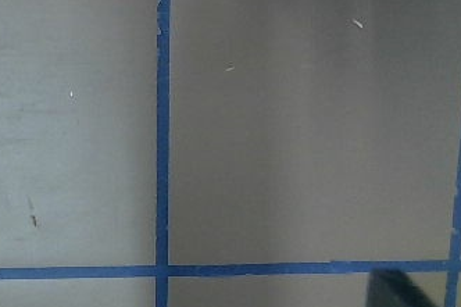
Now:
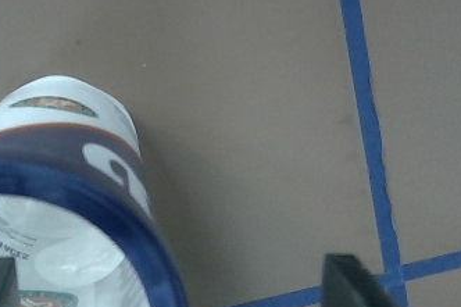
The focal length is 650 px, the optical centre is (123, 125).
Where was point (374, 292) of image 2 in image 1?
on the gripper
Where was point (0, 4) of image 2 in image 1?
out of view
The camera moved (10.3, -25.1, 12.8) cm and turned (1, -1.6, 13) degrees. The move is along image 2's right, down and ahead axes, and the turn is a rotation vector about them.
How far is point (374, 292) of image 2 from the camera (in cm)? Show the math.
Same point in image 1: it moves with the camera, so can't triangulate
Depth by eye ~ 13.4 cm
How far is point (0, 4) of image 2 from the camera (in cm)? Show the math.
Same point in image 1: out of view, so can't triangulate
Depth by eye ~ 32.2 cm
